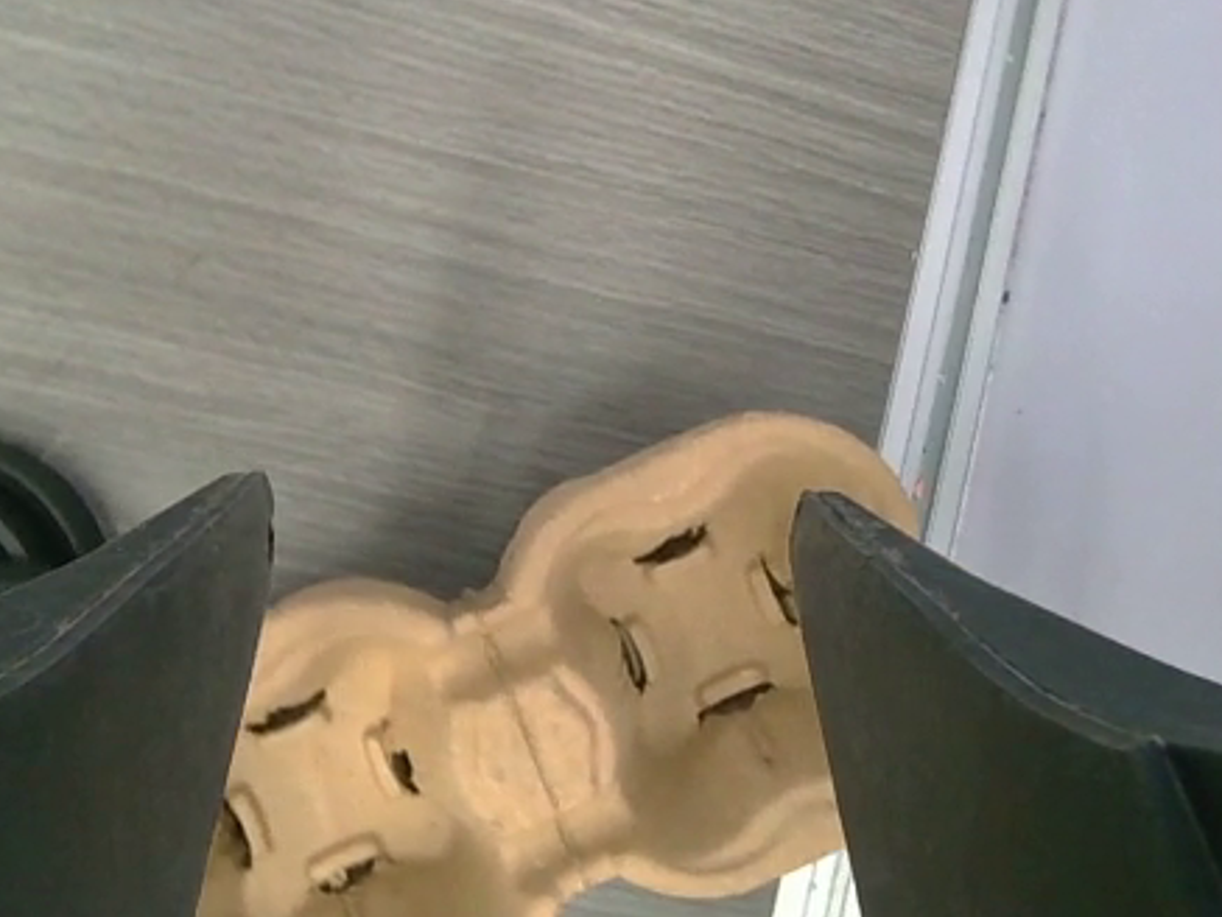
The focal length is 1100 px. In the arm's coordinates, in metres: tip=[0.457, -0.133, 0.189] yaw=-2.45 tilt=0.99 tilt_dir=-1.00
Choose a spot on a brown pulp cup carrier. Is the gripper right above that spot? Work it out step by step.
Brown pulp cup carrier: pixel (583, 722)
Spot straight below the gripper: (434, 505)
Offset right in the picture ≈ 0.030 m
Offset up in the picture ≈ -0.050 m
Picture right, in the arm's axes = (cos(yaw), sin(yaw)) = (cos(-2.45), sin(-2.45)) = (-0.770, -0.638)
Picture up, in the arm's axes = (-sin(yaw), cos(yaw)) = (0.638, -0.770)
Move = offset right * picture right + offset up * picture up = 0.030 * (-0.770, -0.638) + (-0.050) * (0.638, -0.770) = (-0.055, 0.019) m
Target = tip + move = (0.457, -0.133) + (-0.055, 0.019) = (0.402, -0.114) m
Distance to move = sqrt((-0.055)^2 + 0.019^2) = 0.058 m
Lined up (within 0.02 m)? 0.058 >= 0.02, so no
